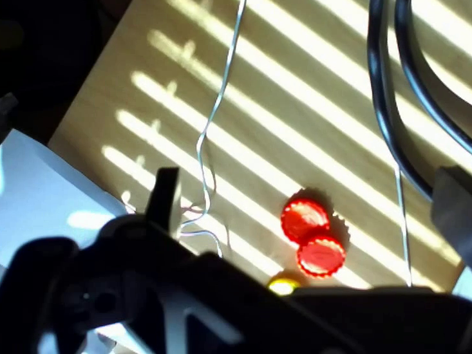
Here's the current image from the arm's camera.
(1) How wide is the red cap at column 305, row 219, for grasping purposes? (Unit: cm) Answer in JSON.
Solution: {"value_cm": 3.0}
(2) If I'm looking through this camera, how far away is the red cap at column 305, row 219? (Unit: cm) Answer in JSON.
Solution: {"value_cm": 30.7}
